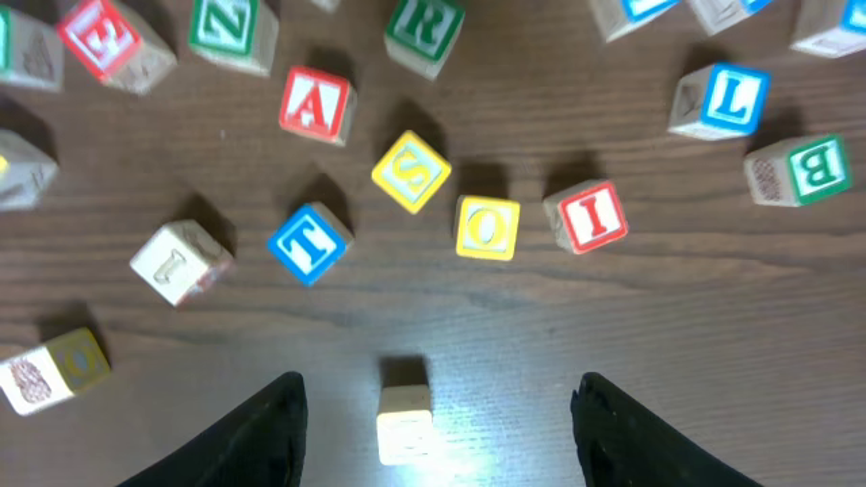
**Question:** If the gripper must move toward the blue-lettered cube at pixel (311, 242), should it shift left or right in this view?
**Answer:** left

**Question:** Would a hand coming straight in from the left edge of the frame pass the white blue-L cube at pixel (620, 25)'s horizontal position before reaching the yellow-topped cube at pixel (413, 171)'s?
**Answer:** no

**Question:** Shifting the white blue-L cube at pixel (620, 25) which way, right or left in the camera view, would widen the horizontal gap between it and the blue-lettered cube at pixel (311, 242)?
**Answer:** right

